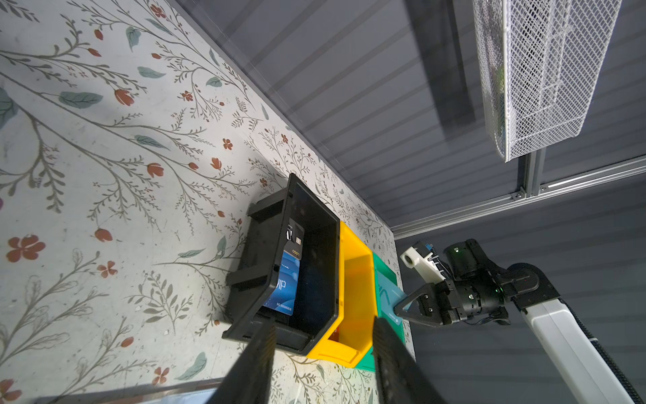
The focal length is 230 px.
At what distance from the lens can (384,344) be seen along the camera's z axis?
0.079 m

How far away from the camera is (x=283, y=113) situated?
50.2cm

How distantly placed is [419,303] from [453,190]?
0.435 meters

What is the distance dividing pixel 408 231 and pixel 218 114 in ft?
2.468

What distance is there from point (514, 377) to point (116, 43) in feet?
3.188

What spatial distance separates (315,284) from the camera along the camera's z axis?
319 mm

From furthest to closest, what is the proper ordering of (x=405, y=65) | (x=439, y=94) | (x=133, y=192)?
(x=439, y=94), (x=405, y=65), (x=133, y=192)

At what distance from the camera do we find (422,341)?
71.4 cm

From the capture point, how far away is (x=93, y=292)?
17.0cm

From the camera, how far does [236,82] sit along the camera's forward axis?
37.5cm

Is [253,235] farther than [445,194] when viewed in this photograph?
No

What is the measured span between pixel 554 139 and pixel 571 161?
34.8cm

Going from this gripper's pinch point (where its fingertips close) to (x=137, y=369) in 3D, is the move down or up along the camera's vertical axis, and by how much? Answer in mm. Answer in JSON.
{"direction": "down", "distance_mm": 72}

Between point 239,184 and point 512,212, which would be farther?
point 512,212

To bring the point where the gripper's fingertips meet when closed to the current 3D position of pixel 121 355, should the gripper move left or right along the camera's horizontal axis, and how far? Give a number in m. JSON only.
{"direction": "left", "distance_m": 0.153}

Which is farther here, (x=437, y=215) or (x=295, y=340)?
(x=437, y=215)

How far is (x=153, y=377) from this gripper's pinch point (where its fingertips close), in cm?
18.3

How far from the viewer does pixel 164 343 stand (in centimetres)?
19.5

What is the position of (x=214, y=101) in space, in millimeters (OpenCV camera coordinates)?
(-155, -135, 324)

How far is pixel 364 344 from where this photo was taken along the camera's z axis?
1.166ft

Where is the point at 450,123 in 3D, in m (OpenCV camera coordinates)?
(0.294, -0.169, 0.523)

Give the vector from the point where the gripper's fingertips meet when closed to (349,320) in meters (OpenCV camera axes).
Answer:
(0.045, 0.139, 0.293)

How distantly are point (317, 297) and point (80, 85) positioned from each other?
12.58 inches

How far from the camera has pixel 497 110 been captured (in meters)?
0.378

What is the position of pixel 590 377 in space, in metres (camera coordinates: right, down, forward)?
(0.376, 0.230, 0.316)

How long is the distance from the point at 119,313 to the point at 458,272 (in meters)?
0.509

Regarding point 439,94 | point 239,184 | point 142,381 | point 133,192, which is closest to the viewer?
point 142,381
